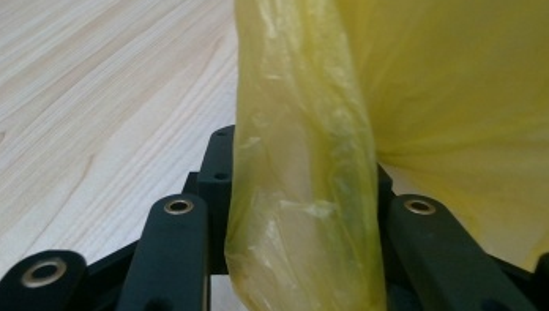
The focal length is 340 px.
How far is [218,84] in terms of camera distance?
0.21 metres

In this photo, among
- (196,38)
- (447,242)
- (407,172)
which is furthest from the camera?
(196,38)

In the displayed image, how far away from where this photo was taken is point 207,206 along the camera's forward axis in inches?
3.25

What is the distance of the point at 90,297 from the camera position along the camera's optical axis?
2.43 inches

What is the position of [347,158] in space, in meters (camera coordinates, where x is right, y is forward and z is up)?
(0.017, 0.083, -0.001)

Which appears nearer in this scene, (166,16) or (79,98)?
(79,98)

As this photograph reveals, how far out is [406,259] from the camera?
6.9 centimetres

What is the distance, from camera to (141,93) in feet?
0.67

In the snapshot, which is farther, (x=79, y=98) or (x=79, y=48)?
(x=79, y=48)

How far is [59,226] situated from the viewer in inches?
6.24

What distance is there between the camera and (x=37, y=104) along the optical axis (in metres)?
0.20

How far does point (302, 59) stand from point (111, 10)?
0.23m

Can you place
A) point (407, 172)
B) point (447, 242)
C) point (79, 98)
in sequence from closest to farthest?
point (447, 242) < point (407, 172) < point (79, 98)

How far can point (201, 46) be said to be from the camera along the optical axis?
22.7cm

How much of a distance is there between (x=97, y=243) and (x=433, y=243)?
14.3 centimetres

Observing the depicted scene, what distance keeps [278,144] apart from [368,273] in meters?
0.04

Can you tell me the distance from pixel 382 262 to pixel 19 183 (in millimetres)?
184

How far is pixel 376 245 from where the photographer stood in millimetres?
79

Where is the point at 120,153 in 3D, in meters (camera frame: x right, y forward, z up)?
(-0.084, 0.181, 0.001)

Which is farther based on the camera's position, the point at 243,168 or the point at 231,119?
the point at 231,119

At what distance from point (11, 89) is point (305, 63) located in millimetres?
221

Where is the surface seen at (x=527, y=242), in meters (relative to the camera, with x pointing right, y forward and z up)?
(0.098, 0.139, -0.034)

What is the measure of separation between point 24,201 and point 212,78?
0.12 meters
